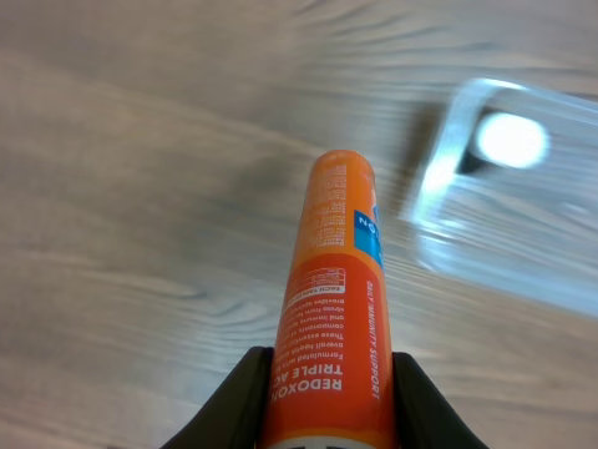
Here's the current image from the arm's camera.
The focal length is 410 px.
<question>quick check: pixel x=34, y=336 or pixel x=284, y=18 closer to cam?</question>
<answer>Pixel x=284, y=18.</answer>
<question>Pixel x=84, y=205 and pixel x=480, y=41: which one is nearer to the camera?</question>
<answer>Pixel x=480, y=41.</answer>
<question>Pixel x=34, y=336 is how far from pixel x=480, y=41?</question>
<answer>Roughly 499 mm.</answer>
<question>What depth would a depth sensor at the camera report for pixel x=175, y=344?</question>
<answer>Roughly 407 mm.</answer>
